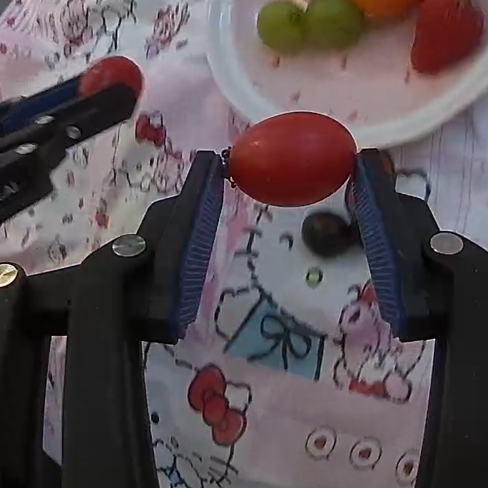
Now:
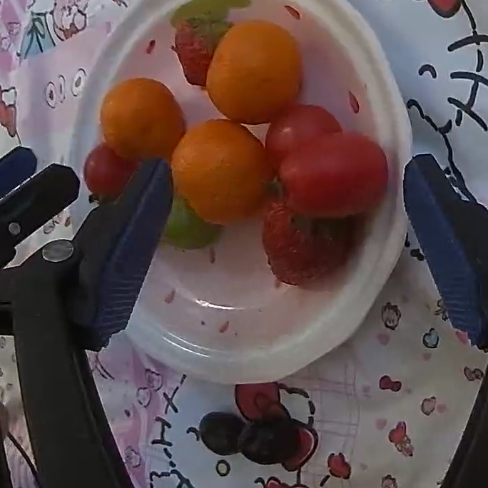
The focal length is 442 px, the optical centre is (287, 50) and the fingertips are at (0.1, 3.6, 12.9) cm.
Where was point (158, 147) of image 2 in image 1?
out of view
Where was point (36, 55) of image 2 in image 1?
out of view
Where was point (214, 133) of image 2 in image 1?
out of view
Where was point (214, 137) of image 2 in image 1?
out of view
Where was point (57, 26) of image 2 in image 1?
out of view
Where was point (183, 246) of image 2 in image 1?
[322, 48]
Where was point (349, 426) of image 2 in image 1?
[461, 208]
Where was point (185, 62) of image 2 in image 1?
out of view
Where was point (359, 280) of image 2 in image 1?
out of view
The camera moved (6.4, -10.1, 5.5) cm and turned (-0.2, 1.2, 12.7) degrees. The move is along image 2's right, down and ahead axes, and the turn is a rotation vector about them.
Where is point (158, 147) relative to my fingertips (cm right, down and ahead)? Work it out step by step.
Match in image 1: out of view, so can't triangulate
Depth ≈ 20.7 cm
Right of the camera ≈ -6.3 cm
Down from the camera ≈ 4.7 cm
From the fingertips = (right, down, depth) - fingertips = (-6.3, 4.7, 20.7) - (0.1, 3.6, 12.9) = (-6.4, 1.1, 7.8) cm
Is that point where the fingertips would close? no
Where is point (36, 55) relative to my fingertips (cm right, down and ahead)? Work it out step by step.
Match in image 1: out of view, so can't triangulate
Depth ≈ 29.4 cm
Right of the camera ≈ -19.0 cm
Down from the camera ≈ 0.3 cm
From the fingertips = (right, down, depth) - fingertips = (-19.0, 0.3, 29.4) - (0.1, 3.6, 12.9) = (-19.1, -3.3, 16.5) cm
Is that point where the fingertips would close? no
